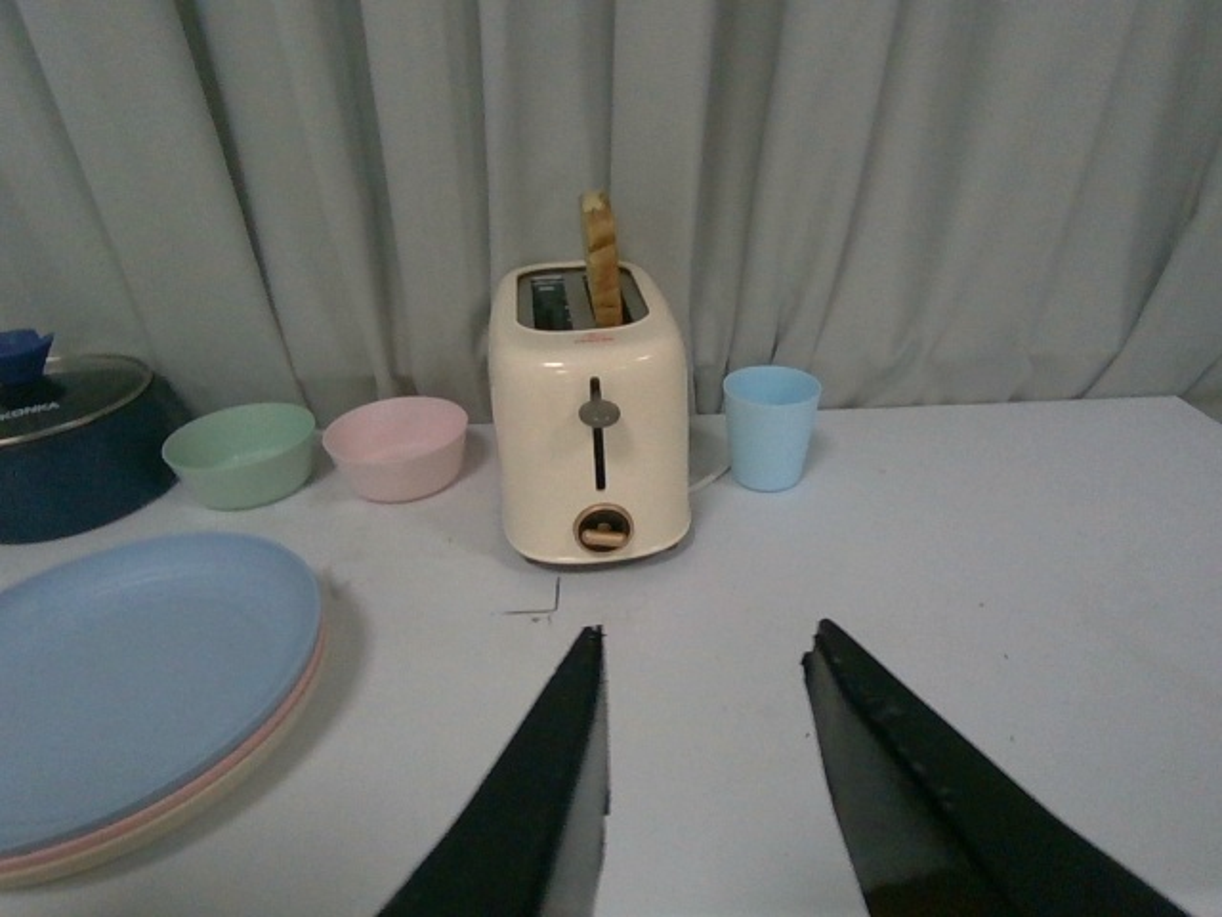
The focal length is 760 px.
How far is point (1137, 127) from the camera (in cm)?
59.3
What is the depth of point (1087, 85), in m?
0.571
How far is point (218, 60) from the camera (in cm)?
54.5
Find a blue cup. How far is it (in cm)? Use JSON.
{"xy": [774, 426], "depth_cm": 57.6}
